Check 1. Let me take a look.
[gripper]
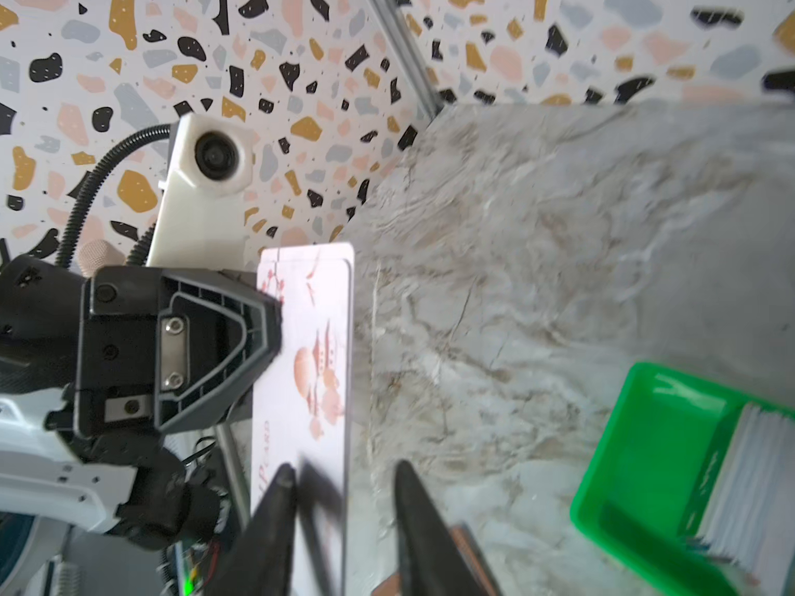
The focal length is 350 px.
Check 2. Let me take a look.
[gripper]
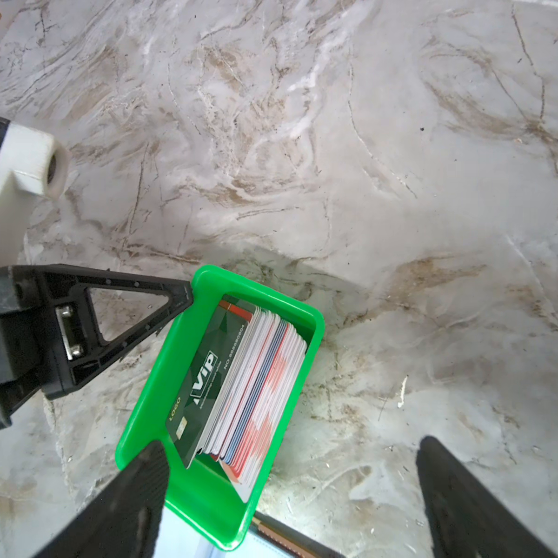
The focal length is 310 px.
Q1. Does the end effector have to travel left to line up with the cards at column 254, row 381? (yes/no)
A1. yes

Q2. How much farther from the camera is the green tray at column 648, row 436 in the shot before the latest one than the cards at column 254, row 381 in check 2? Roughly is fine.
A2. 9 centimeters

